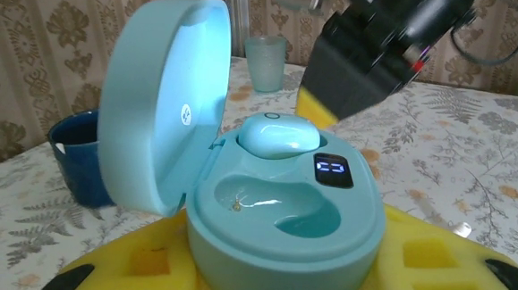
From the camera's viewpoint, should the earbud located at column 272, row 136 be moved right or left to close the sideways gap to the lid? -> Left.
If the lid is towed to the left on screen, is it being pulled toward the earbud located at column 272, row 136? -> No.
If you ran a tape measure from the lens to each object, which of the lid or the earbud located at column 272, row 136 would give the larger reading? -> The earbud.
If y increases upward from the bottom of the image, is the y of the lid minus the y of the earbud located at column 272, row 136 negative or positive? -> Positive.
